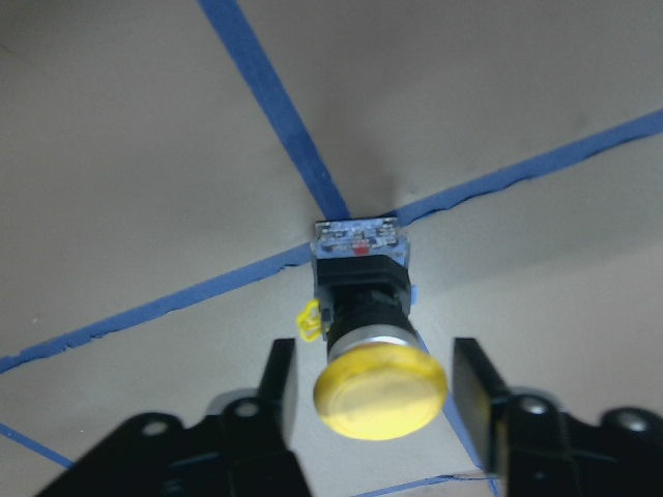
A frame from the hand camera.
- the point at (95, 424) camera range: 0.278m.
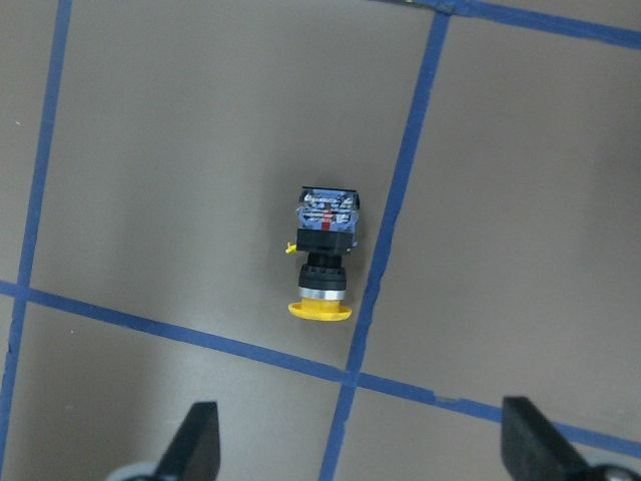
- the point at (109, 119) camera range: 0.306m.
